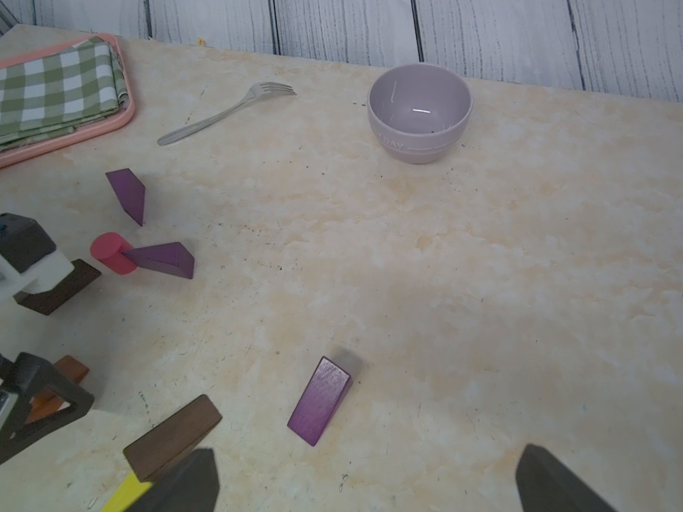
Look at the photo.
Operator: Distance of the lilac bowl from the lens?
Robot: ~37.8 centimeters
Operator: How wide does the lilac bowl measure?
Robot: ~11.3 centimeters
